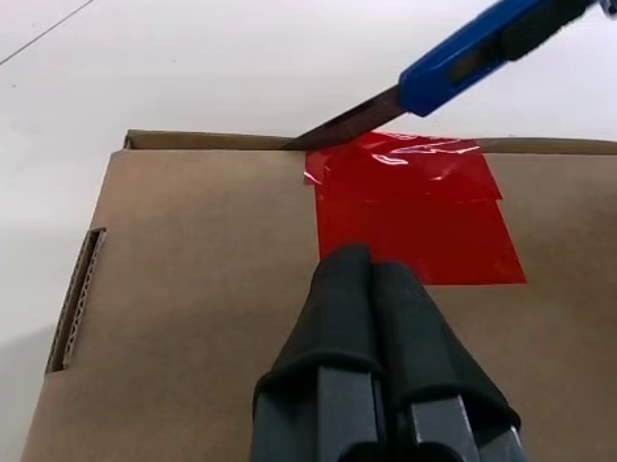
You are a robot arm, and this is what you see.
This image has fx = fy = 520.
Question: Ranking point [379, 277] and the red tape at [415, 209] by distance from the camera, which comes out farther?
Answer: the red tape at [415, 209]

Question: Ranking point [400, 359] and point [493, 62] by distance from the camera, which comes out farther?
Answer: point [493, 62]

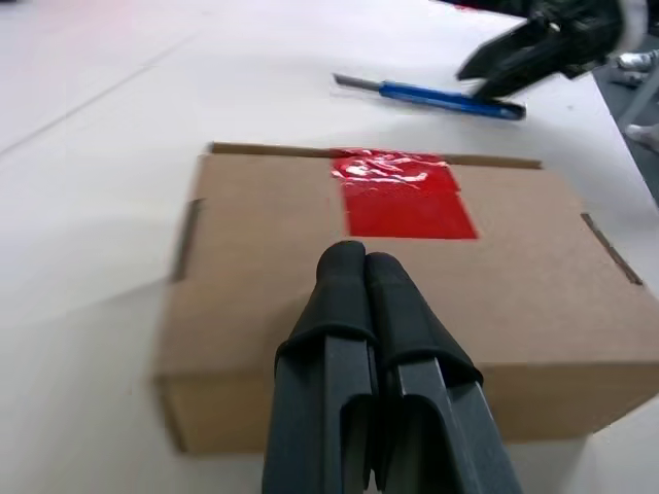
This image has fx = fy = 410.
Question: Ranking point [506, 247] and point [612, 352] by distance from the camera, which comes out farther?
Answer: point [506, 247]

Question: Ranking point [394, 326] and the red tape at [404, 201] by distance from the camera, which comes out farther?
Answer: the red tape at [404, 201]

